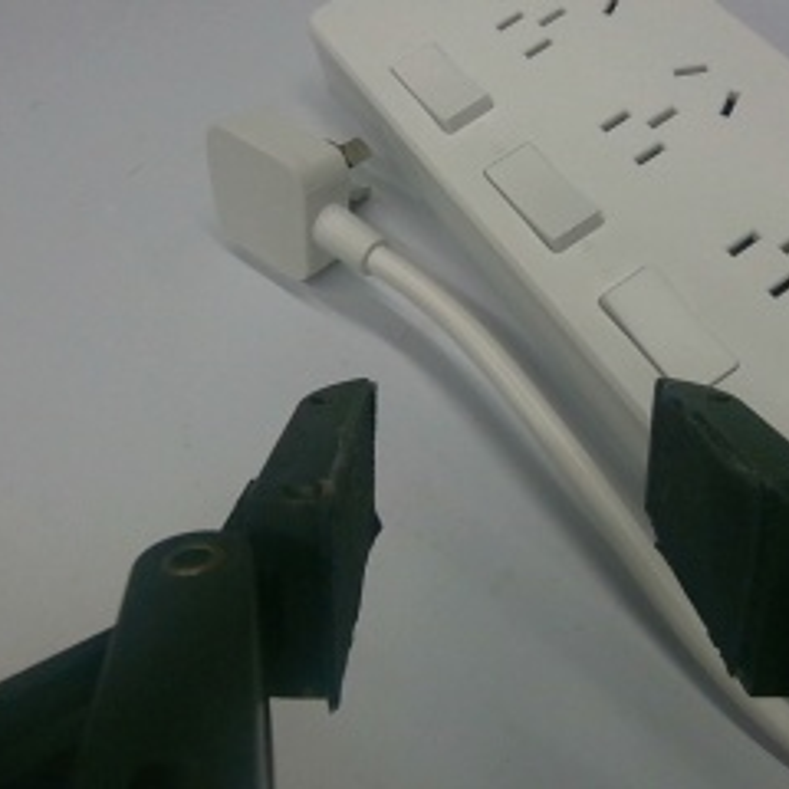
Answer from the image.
Is the width of the switch near [540, 192] above 1.3 inches?
no
depth of the plug
Round it.
about 7 inches
Camera-to-switch near [540, 192] range? Round it.
about 7 inches
